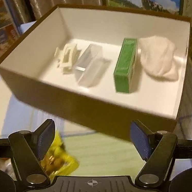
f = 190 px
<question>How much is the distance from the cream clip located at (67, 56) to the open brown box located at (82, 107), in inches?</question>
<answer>8.4 inches or so.</answer>
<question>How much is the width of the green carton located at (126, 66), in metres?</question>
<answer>0.037 metres or so.</answer>
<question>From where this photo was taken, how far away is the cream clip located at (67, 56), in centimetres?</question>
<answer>47.9 centimetres, roughly.</answer>
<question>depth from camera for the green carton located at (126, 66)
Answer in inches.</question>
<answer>14.6 inches, roughly.</answer>
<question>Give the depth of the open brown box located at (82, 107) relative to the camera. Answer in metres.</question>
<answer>The open brown box located at (82, 107) sits about 0.296 metres away.</answer>
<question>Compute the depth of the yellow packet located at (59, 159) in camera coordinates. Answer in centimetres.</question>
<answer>It's 31.1 centimetres away.</answer>
